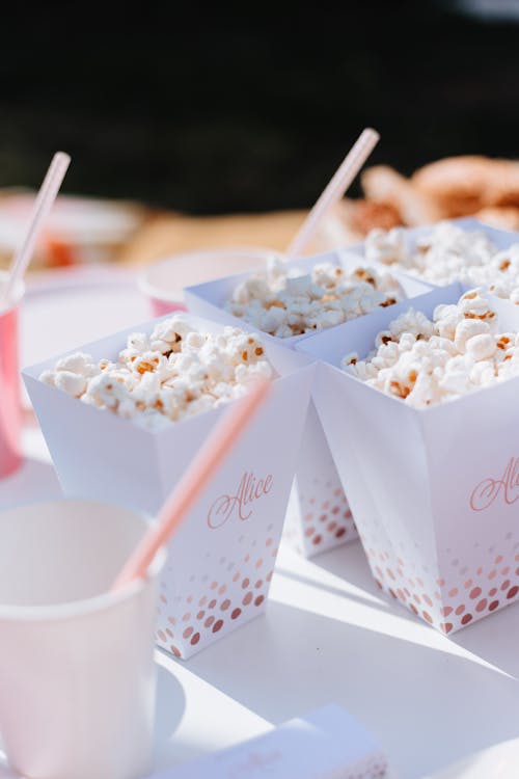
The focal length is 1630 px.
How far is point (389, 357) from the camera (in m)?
0.65
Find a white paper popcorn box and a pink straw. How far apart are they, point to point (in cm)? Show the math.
White paper popcorn box: pixel (216, 519), depth ≈ 63.2 cm
Pink straw: pixel (193, 483), depth ≈ 52.8 cm
Gap in the image plane ≈ 2.1 cm
Depth gap = 63.2 - 52.8 = 10.4 cm
Straight-line distance = sqrt(gap in the image plane^2 + depth gap^2) = sqrt(2.1^2 + 10.4^2) = 10.6 cm
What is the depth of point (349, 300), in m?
0.70
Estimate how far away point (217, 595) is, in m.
0.65
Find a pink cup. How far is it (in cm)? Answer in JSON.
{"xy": [195, 272], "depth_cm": 86.6}
